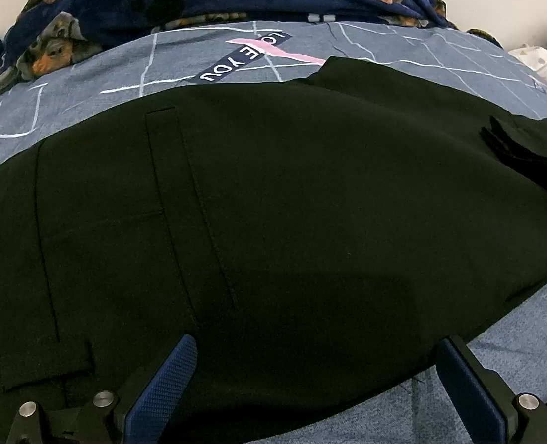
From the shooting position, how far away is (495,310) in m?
0.110

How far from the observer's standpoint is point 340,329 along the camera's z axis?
0.336 ft

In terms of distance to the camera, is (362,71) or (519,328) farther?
(362,71)

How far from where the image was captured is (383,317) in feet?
0.345

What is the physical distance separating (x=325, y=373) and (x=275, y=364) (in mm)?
18

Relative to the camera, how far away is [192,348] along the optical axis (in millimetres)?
94

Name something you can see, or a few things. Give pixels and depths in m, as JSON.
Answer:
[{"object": "blue bed sheet", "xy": [362, 48], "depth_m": 0.310}]

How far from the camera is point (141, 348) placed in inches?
3.69

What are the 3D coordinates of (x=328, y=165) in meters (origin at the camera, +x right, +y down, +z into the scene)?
(0.026, -0.027, 0.143)

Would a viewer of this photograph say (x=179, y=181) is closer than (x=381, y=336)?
No

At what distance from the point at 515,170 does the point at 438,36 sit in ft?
1.253

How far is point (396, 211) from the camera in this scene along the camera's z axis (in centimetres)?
13.3

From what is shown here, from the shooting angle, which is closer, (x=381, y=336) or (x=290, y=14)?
(x=381, y=336)

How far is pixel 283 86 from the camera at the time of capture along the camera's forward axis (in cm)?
17.3

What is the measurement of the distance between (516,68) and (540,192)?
1.715 ft

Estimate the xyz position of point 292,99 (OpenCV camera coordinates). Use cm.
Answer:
(0.9, -7.0, 16.5)

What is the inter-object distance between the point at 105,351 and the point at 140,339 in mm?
15

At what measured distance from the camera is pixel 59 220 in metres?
0.114
